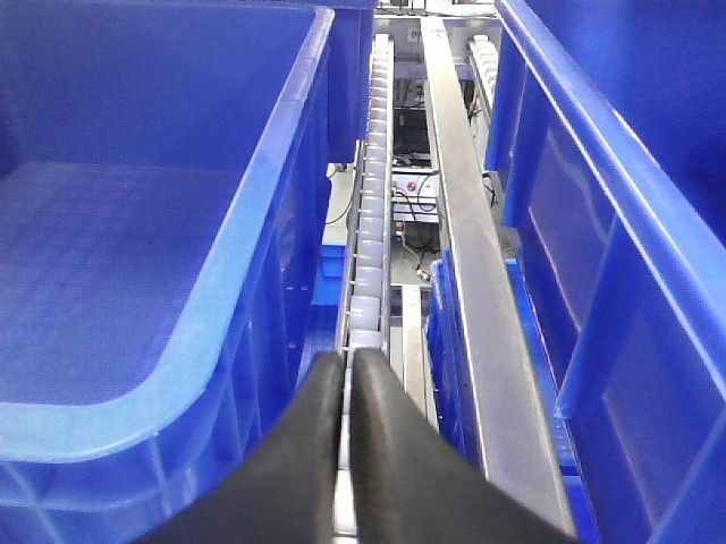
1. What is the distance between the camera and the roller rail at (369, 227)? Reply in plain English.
I'd estimate 478 mm.
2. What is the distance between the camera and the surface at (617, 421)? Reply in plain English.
I'd estimate 238 mm.
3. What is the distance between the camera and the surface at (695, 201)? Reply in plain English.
I'd estimate 497 mm.
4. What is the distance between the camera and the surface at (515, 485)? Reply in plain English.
I'd estimate 253 mm.
